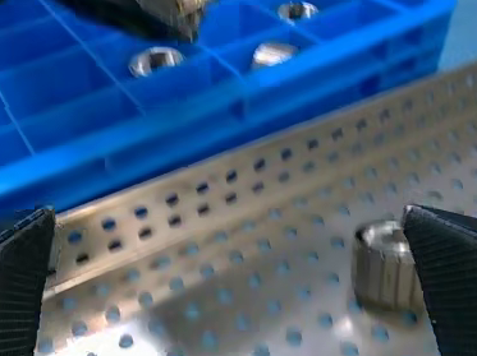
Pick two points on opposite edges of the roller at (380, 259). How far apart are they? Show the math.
True size ≈ 3.7 cm
Edge pixels: (373, 221), (391, 311)
Size in pixels = √((391 − 373)² + (311 − 221)²) = 92 px
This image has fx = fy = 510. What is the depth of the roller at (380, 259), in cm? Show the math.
Distance from the camera = focal length × true size ÷ size in pixels = 510 × 3.7 ÷ 92 = 20.5 cm
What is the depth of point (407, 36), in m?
0.27
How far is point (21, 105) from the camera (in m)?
0.29
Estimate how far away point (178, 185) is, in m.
0.22
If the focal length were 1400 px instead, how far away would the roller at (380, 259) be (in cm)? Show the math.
Distance from the camera = focal length × true size ÷ size in pixels = 1400 × 3.7 ÷ 92 = 56.3 cm
